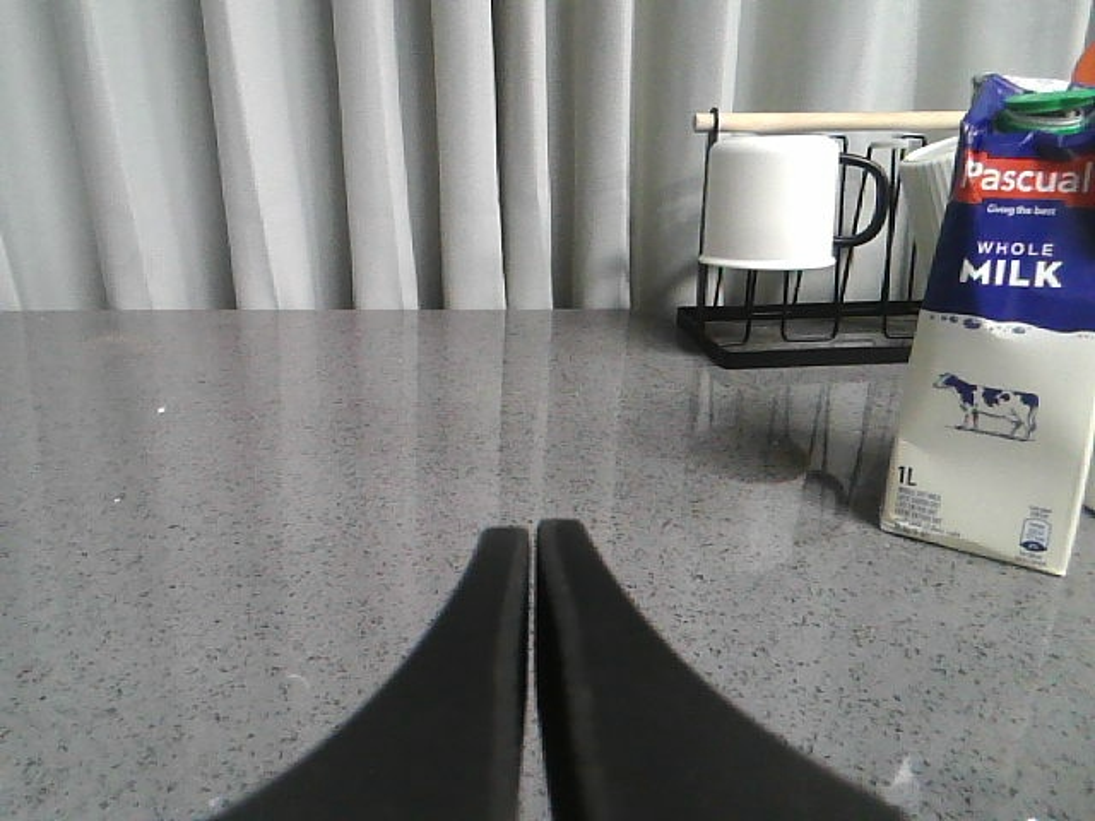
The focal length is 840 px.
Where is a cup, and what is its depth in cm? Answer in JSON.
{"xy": [774, 183], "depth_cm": 57.1}
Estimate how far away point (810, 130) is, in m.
0.64
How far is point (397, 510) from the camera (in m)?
0.41
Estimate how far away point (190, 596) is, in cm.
34.2
